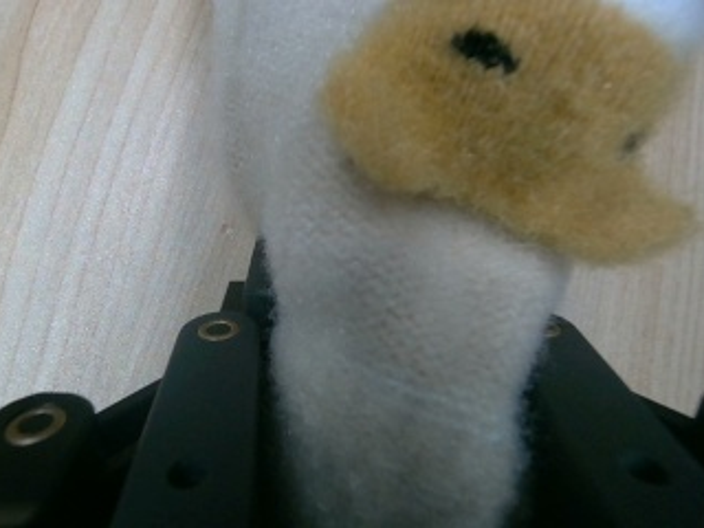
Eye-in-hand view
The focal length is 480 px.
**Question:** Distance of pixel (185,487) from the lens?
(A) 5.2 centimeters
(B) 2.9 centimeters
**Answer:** (A) 5.2 centimeters

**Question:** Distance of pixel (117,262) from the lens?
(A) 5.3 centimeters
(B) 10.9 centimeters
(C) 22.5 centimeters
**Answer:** (B) 10.9 centimeters

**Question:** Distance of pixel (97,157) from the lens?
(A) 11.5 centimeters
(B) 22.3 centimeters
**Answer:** (A) 11.5 centimeters

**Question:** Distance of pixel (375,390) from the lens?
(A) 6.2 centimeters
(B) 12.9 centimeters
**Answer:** (A) 6.2 centimeters

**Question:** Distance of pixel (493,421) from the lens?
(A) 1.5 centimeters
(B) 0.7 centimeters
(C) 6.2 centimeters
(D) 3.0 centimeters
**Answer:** (C) 6.2 centimeters

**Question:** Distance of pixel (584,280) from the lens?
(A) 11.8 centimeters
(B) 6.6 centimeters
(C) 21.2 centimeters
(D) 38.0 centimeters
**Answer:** (A) 11.8 centimeters

